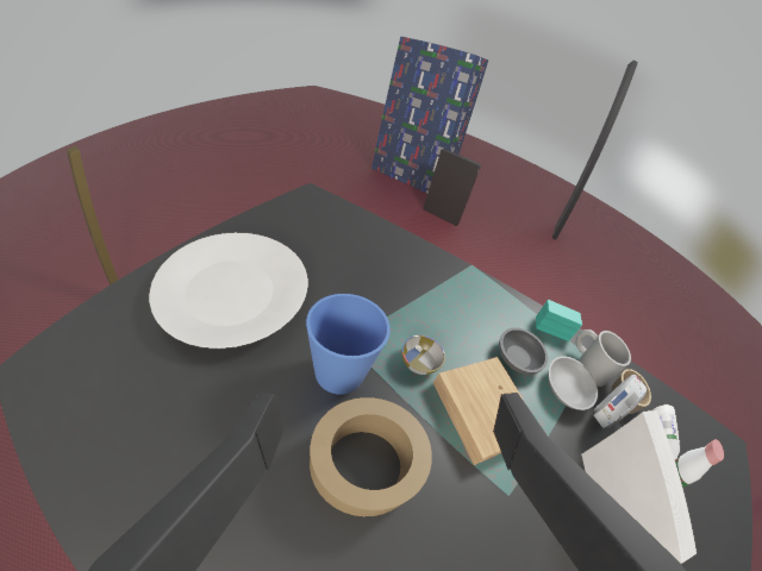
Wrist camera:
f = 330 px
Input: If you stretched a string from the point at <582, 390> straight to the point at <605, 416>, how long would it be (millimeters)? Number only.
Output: 70
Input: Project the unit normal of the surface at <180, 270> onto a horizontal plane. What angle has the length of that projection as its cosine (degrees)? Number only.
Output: 67
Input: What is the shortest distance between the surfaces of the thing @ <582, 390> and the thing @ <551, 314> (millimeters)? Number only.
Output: 59
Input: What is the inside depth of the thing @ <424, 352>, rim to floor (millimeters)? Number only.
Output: 17
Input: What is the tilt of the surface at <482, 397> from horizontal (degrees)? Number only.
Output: 0
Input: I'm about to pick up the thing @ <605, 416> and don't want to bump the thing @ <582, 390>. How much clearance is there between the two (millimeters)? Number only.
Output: 6
